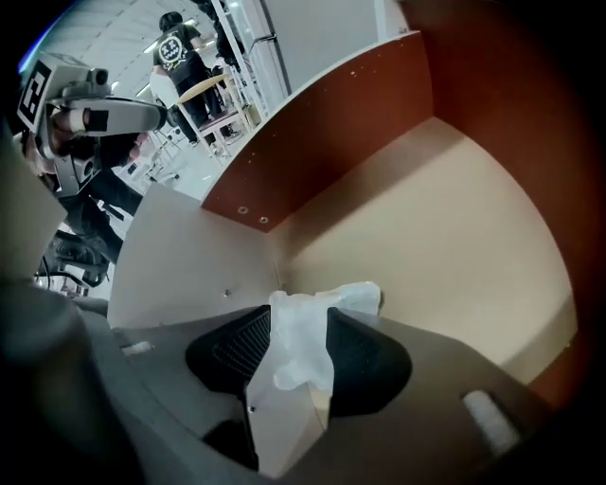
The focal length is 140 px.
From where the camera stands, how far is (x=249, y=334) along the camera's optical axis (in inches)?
2.65

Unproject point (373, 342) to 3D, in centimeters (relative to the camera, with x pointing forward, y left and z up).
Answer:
(5.1, -3.1, -4.6)

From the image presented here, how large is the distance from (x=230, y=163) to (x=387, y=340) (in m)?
0.161

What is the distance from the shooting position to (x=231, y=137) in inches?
53.44

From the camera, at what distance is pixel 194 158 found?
4.822 ft

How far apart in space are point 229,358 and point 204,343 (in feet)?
0.050

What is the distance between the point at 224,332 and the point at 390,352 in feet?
0.226

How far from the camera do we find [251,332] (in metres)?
0.069

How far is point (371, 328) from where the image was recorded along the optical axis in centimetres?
6.2

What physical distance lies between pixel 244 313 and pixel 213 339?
2.9 centimetres

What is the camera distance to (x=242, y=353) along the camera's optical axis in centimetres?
6.0

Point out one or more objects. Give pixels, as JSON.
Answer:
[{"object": "beige floor", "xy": [427, 219]}]

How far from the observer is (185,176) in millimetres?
1282

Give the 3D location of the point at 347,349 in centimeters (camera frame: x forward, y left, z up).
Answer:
(6.9, -2.6, -6.4)

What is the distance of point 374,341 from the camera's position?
0.051m
